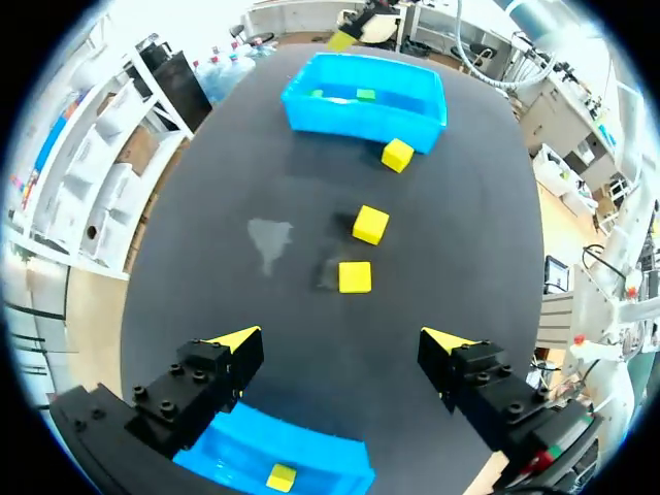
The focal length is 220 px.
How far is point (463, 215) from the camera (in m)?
0.266
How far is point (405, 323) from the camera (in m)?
0.233
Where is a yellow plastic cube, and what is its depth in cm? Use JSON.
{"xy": [369, 224], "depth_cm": 23.1}
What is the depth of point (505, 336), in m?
0.222
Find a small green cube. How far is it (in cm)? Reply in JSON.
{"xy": [365, 95], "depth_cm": 28.1}
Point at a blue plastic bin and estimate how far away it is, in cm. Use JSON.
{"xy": [372, 121], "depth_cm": 25.3}
